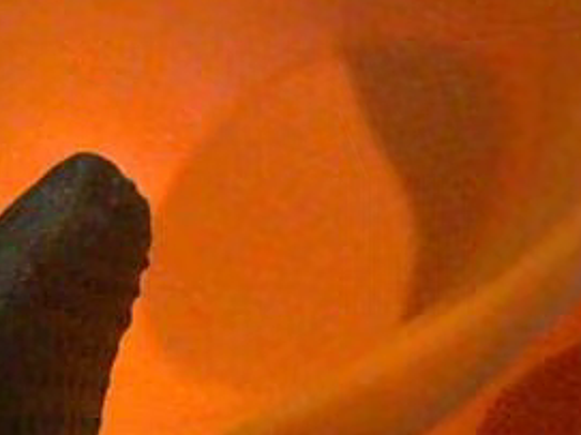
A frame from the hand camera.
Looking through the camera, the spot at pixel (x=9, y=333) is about 7 cm away.
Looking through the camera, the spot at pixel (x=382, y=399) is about 7 cm away.
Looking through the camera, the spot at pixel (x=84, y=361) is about 9 cm away.
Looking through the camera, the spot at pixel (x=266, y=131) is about 19 cm away.
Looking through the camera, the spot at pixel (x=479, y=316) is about 7 cm away.
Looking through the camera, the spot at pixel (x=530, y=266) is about 7 cm away.
